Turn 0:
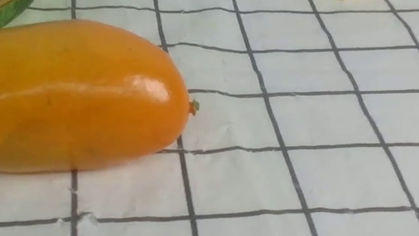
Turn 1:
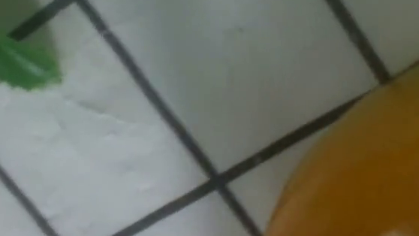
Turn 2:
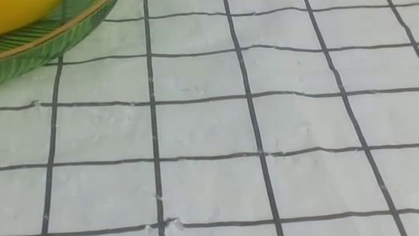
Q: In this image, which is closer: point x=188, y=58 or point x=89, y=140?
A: Point x=89, y=140
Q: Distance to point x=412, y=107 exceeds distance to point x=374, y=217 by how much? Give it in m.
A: 0.053 meters
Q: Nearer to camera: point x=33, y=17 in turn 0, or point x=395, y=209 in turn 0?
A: Point x=395, y=209 in turn 0
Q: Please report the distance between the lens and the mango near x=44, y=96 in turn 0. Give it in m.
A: 0.255 meters
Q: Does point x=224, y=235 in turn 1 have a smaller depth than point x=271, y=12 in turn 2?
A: Yes
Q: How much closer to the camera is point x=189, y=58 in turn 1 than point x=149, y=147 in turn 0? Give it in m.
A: 0.147 meters
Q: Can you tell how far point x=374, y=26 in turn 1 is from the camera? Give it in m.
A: 0.131 meters
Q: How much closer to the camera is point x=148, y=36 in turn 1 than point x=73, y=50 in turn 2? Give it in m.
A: 0.232 meters
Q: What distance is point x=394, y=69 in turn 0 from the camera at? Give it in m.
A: 0.368 meters
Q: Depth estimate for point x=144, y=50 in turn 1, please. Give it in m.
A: 0.136 meters
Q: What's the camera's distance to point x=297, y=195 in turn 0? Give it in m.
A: 0.289 meters
